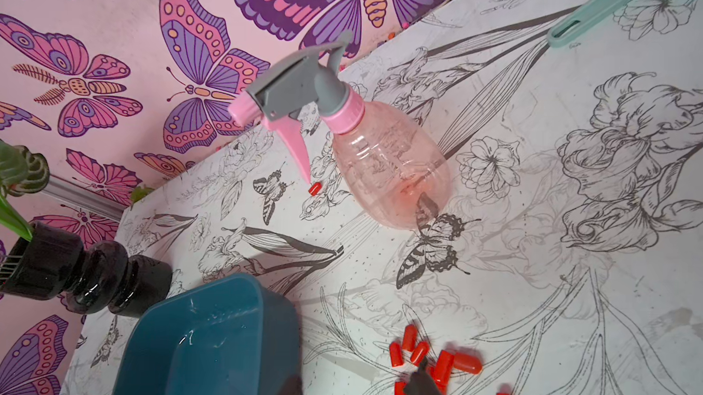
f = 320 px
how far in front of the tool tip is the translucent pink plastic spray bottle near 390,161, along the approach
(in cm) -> 16.8
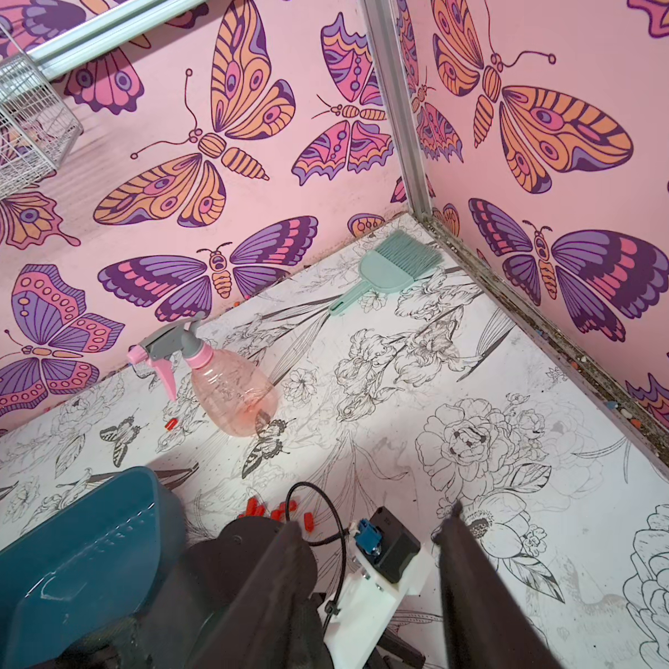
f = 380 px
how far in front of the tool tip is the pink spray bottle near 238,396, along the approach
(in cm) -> 31.7
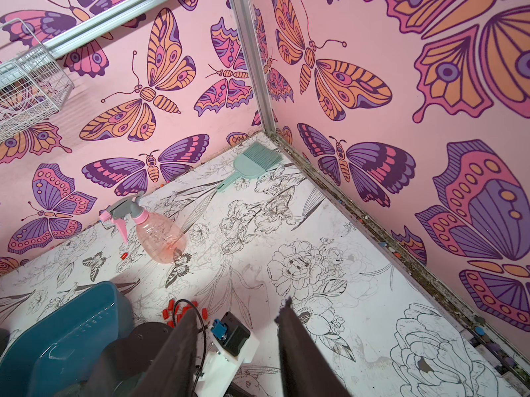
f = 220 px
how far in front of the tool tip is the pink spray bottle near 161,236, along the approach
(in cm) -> 32.1
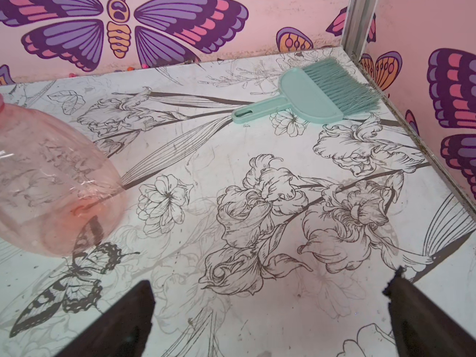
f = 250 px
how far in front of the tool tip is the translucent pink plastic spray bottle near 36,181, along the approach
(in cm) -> 7.5
